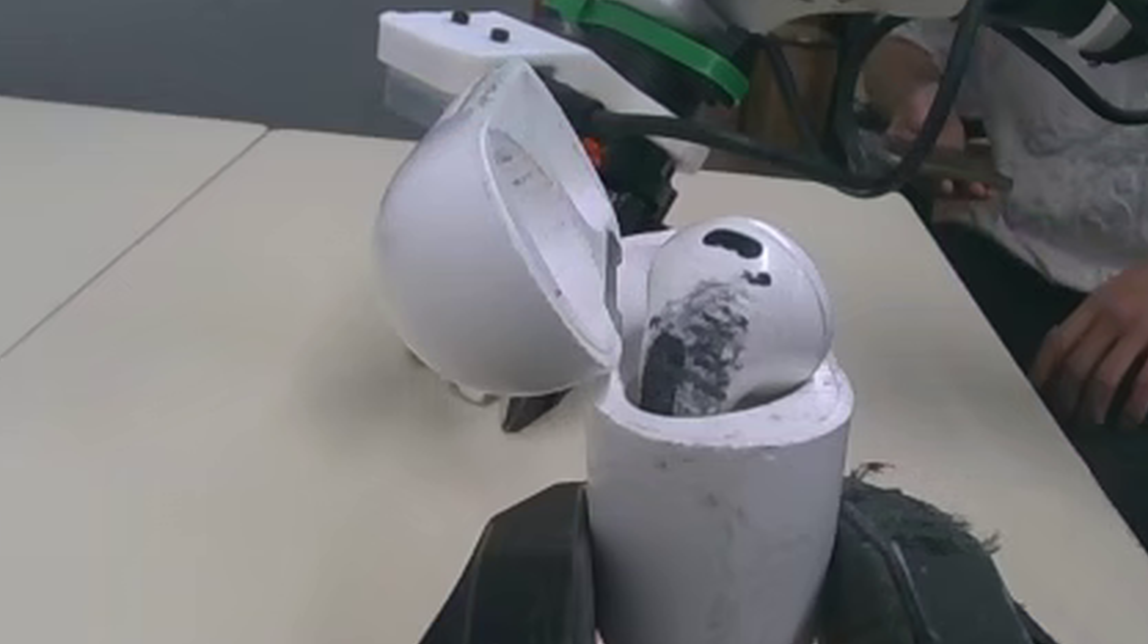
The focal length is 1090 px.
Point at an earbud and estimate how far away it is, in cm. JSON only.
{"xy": [741, 328], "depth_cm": 7.7}
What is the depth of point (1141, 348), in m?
0.797
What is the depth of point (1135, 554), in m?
0.344
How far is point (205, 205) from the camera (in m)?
0.525
